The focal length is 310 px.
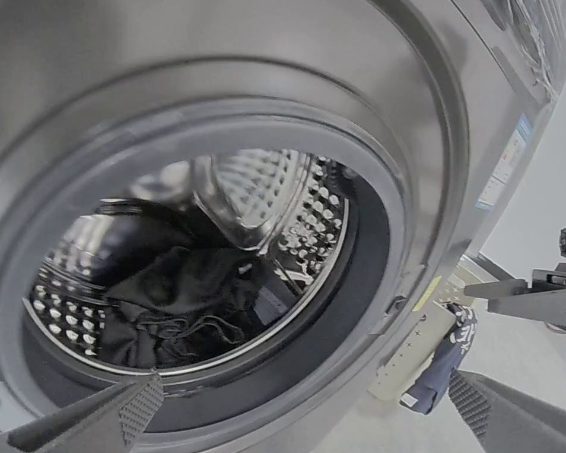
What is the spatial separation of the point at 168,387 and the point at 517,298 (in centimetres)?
34.3

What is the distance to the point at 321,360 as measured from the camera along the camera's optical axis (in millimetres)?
321

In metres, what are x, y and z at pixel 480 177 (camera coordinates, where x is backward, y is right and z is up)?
(-0.264, 0.191, 0.047)

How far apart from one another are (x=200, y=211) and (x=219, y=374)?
24.5 cm

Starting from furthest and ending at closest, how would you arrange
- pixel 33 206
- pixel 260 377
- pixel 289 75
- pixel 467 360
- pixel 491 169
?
1. pixel 467 360
2. pixel 260 377
3. pixel 491 169
4. pixel 289 75
5. pixel 33 206

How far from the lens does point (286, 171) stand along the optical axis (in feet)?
1.751

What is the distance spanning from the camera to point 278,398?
1.021 ft

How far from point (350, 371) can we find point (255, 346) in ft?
0.411

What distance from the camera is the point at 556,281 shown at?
7.64 inches

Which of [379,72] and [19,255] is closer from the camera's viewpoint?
[19,255]

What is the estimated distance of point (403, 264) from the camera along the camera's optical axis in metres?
0.289

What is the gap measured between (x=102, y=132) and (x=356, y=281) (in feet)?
0.873

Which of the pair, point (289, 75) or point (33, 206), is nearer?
point (33, 206)

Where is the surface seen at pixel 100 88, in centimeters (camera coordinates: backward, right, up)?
(-9.7, -6.7, 5.0)

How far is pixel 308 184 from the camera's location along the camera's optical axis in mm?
551

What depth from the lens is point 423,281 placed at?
1.073 ft

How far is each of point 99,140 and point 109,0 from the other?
5.0cm

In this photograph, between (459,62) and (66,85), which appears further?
(459,62)

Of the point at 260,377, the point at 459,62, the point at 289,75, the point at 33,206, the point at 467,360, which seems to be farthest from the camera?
the point at 467,360

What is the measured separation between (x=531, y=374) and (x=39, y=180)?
5.614ft

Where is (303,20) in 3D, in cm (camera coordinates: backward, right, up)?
(-11.7, 0.8, 8.9)

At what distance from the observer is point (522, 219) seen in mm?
1956

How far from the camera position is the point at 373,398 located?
0.768 m
